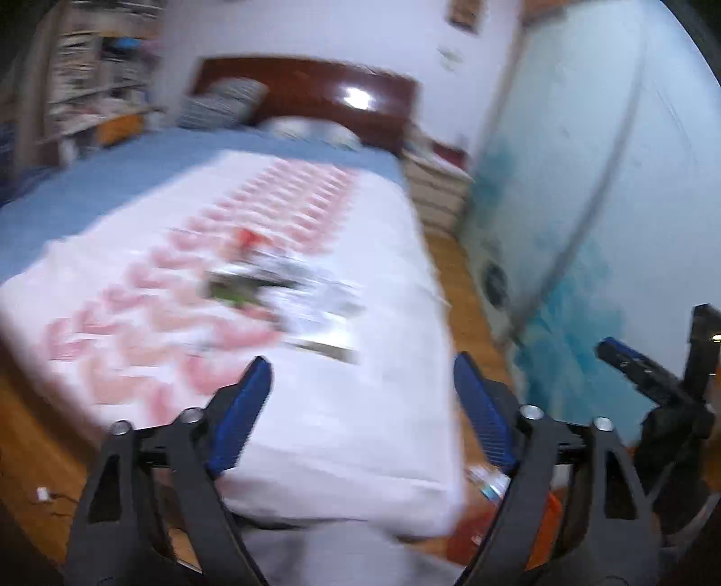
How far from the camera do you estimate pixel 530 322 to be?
1.04 m

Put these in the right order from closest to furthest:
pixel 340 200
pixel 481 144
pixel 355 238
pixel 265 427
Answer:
pixel 265 427
pixel 355 238
pixel 340 200
pixel 481 144

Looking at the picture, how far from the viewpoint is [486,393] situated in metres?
0.09

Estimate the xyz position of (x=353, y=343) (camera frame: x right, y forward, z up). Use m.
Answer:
(-0.009, 0.352, -0.068)

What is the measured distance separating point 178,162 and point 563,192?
63.28 inches

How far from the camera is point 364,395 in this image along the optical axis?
0.960 feet

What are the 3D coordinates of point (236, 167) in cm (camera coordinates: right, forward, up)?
(-46.2, 88.8, 45.4)

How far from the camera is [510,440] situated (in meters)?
0.06

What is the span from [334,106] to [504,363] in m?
1.92

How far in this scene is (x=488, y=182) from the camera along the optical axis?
162.8 cm

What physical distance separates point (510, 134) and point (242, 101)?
1800 mm

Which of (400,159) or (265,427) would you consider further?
(400,159)

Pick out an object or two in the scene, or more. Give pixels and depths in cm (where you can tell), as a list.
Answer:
- orange container (549, 514)
- dark red headboard (315, 95): 161.0 cm
- blue sheet (112, 180)

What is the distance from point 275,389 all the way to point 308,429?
54 mm

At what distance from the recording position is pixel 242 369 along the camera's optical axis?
267 millimetres

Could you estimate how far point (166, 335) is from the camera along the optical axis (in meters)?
0.28

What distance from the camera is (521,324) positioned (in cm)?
108.8

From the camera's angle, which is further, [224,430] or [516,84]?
[516,84]
